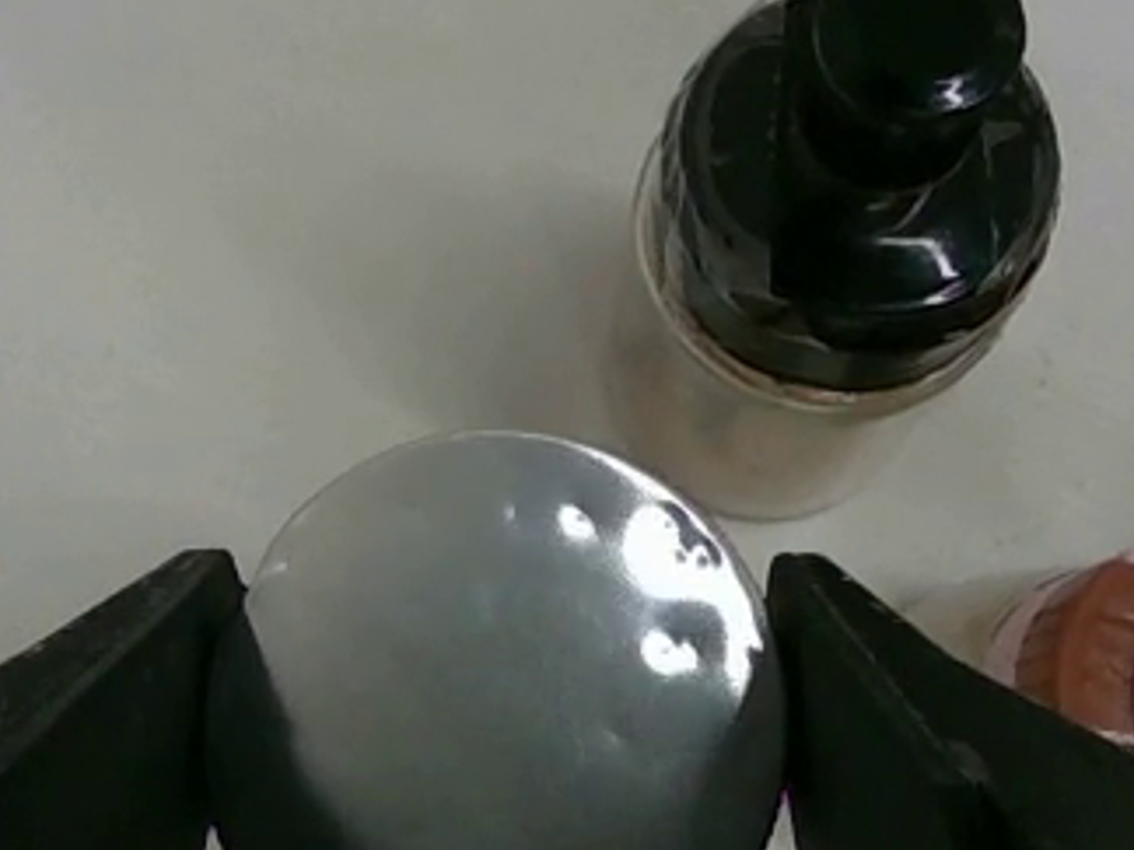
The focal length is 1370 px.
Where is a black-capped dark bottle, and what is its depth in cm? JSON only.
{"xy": [845, 204], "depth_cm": 18.3}
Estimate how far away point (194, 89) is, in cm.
32.0
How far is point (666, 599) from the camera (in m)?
0.126
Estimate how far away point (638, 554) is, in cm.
12.8
